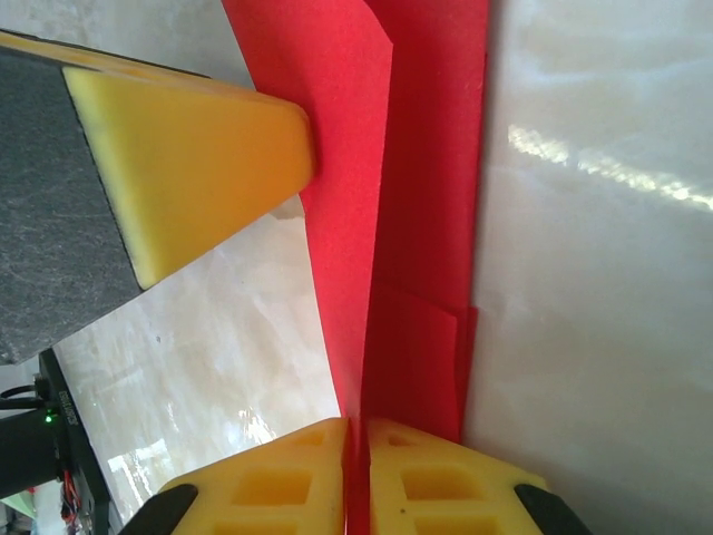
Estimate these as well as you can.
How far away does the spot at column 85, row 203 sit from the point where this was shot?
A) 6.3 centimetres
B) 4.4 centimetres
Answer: A)
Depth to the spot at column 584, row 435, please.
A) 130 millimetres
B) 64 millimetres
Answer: B)
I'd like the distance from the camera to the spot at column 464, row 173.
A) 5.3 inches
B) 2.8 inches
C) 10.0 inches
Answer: B)
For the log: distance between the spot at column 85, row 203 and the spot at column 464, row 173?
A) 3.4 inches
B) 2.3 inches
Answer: B)
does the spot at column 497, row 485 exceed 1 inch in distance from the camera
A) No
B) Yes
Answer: B)
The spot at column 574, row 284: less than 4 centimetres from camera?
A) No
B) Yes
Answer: A)
